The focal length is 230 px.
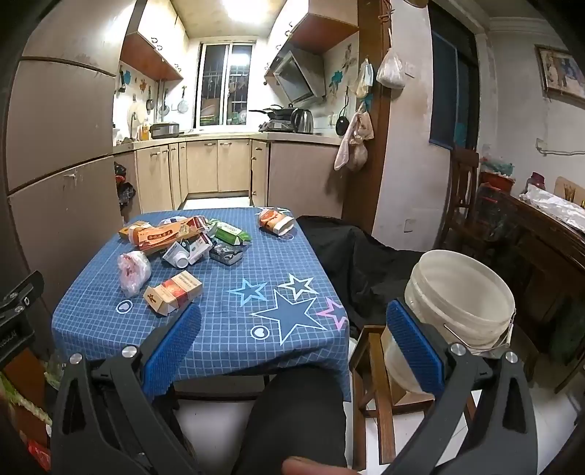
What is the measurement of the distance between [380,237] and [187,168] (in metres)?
2.349

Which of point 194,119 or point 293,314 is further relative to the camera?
point 194,119

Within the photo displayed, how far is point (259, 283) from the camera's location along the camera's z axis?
40.6cm

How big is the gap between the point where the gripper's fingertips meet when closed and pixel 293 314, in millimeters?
229

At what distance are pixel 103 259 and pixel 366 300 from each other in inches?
39.18

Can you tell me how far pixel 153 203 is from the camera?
4.439 ft

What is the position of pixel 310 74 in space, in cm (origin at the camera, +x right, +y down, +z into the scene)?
(13.5, -141.5, 151.5)

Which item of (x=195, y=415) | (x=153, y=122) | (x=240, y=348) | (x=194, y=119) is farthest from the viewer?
(x=194, y=119)

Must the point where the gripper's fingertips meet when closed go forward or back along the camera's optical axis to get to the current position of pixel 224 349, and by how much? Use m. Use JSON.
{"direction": "forward", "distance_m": 0.140}

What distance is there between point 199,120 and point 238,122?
0.586m

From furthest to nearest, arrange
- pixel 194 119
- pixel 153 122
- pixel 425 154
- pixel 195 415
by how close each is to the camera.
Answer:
1. pixel 194 119
2. pixel 153 122
3. pixel 425 154
4. pixel 195 415

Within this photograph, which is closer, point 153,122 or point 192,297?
point 192,297

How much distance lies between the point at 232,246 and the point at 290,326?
24.1 centimetres

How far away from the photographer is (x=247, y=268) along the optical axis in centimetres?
44.9

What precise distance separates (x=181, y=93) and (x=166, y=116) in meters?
0.383

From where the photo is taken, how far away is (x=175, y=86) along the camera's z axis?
214.7 cm

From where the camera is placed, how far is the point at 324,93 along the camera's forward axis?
163.0cm

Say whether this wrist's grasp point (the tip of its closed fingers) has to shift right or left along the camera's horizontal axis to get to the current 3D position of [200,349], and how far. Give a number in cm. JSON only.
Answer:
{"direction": "left", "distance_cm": 13.1}

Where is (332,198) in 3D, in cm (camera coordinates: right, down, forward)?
(24.3, -27.7, 143.6)

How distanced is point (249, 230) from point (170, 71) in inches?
102.01

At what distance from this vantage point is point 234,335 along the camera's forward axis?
294 millimetres

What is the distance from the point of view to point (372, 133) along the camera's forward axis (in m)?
1.041

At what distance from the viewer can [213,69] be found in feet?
7.586

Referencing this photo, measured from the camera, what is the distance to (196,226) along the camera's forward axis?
0.451 m

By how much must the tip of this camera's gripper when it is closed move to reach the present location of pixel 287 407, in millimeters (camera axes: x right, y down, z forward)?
(-12, 200, 123)

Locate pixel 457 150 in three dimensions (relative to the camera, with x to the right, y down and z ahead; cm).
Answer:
(112.8, -62.5, 115.0)
